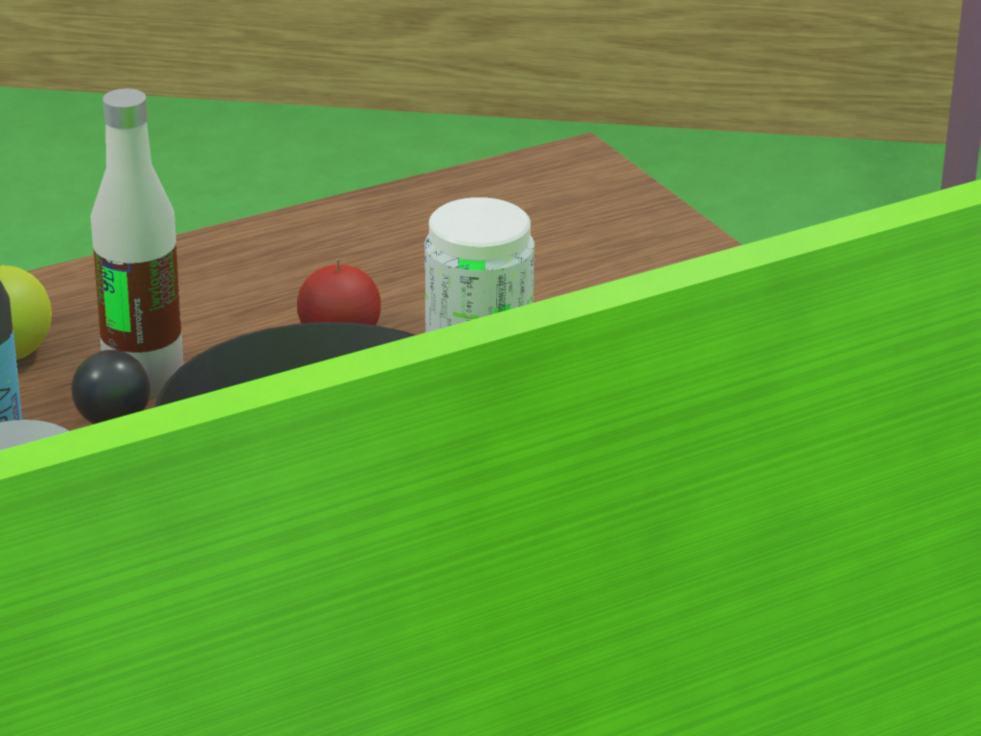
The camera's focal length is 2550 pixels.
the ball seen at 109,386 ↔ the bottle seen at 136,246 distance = 0.3 ft.
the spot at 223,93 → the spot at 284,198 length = 1.3 ft.
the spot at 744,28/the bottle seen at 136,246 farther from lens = The spot at 744,28.
